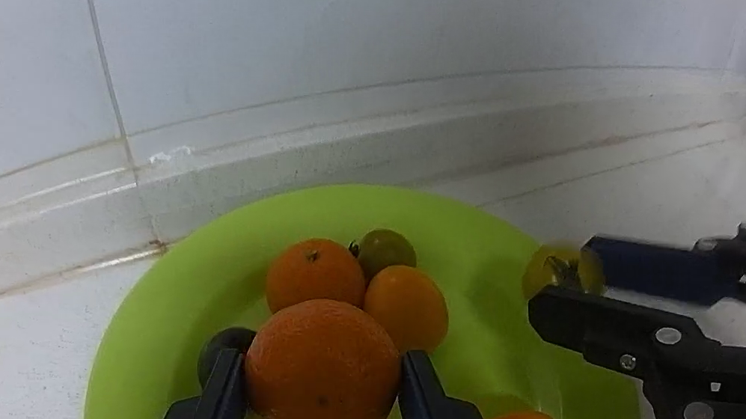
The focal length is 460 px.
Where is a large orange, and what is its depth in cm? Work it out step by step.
Pixel: (313, 268)
Edge pixels: (266, 278), (362, 271)
Size in pixels = √((362 − 266)² + (278 − 271)²) = 96 px
Actual size ≈ 3.8 cm
Distance from the camera = focal length × actual size ÷ size in pixels = 460 × 3.8 ÷ 96 = 18.2 cm
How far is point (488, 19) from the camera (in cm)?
22.7
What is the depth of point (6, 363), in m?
0.184
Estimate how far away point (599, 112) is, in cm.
29.1
